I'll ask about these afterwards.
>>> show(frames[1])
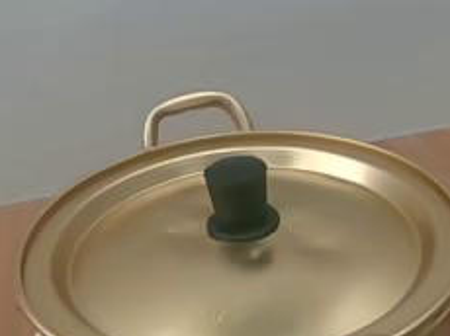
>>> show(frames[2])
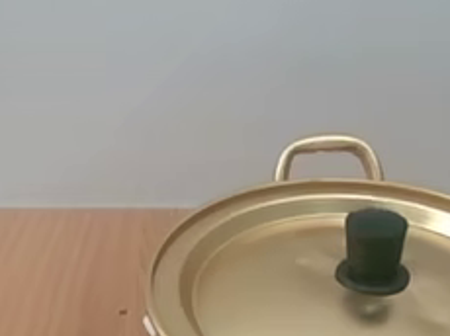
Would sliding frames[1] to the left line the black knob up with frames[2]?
no

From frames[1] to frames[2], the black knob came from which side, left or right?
left

